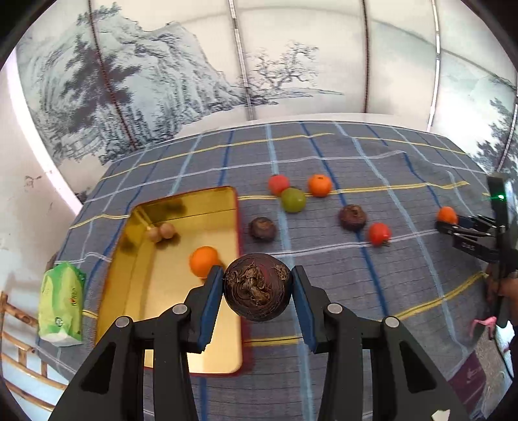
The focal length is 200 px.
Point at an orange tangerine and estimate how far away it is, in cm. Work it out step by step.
Pixel: (204, 261)
Opposite edges: (190, 271), (218, 252)
Size in pixels = sqrt((218 - 190)**2 + (271 - 252)**2) = 34 px
Real size ~ 4.0 cm
Depth = focal length * real size / size in pixels = 200 * 4.0 / 34 = 23.5 cm
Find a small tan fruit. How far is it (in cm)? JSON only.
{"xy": [167, 231], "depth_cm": 27.7}
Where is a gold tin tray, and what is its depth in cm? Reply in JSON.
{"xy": [136, 285], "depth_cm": 23.7}
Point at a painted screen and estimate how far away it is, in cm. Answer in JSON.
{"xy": [162, 81], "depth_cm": 52.1}
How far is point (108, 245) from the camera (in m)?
0.294
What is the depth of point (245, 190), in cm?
34.5
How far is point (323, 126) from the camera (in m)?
0.507
